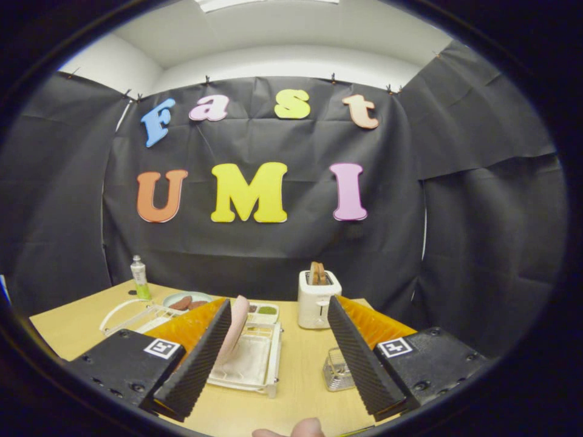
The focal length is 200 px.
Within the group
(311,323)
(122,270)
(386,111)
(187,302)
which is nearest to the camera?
(311,323)

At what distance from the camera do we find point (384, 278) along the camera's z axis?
843 millimetres

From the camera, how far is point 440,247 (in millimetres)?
704

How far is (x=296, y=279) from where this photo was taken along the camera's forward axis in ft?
2.726

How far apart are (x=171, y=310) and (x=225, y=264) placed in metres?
0.397

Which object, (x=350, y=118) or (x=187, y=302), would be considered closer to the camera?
(x=187, y=302)

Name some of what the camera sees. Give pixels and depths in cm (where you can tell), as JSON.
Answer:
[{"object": "white dish rack", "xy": [251, 364], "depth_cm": 30.8}, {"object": "small bottle", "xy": [139, 278], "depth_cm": 53.3}, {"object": "white toaster", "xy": [317, 300], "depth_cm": 50.0}, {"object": "wooden table", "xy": [68, 328]}, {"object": "pink plate", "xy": [234, 330]}, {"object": "small wire basket", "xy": [337, 370]}]

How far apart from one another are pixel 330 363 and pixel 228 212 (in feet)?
2.519

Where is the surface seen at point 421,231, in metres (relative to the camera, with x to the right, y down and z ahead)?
(0.662, 0.070, 0.835)

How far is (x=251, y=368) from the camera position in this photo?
291 mm

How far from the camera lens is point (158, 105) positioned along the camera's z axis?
0.814 meters

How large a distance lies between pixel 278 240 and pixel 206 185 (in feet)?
1.452

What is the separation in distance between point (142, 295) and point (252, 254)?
53.0 centimetres

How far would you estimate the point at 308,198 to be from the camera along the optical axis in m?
0.864

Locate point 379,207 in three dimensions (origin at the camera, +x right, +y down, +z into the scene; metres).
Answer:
(0.421, -0.064, 0.872)

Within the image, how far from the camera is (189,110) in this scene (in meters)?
0.843

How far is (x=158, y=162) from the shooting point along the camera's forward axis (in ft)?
2.685

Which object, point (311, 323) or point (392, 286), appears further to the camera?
point (392, 286)
